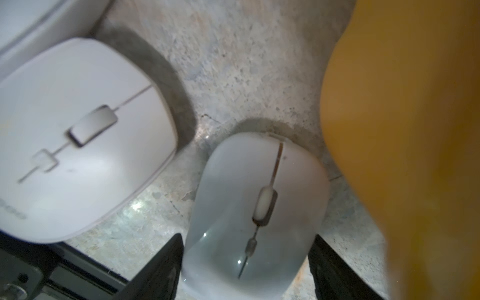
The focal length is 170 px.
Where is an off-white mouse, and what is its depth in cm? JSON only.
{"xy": [89, 132], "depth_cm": 6.5}
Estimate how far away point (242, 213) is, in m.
0.07
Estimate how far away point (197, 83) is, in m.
0.07
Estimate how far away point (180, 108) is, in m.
0.08
